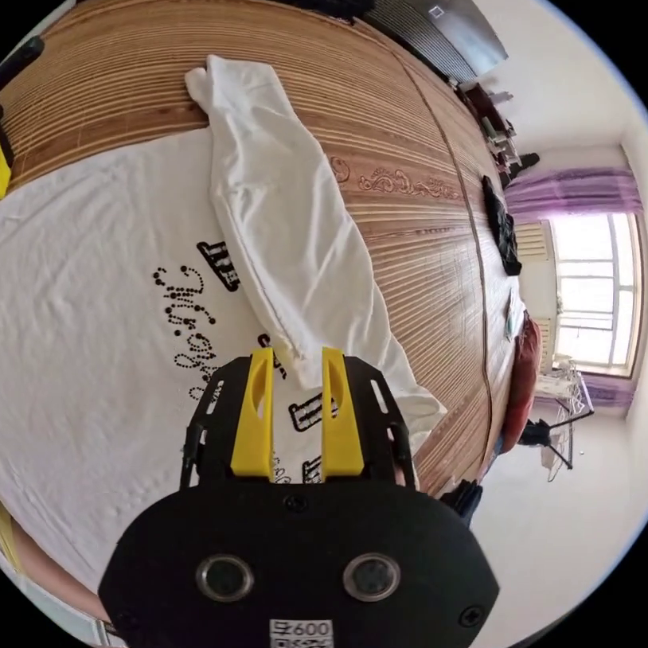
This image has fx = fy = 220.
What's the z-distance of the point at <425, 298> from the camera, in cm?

Approx. 37.2 centimeters.

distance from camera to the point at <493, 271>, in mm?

Approx. 668 millimeters.

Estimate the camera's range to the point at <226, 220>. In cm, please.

Approx. 16.3 centimeters.

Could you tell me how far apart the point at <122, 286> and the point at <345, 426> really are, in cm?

Approx. 18.8 centimeters.

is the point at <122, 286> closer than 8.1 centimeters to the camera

No.

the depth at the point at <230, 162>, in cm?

Approx. 16.0 centimeters.

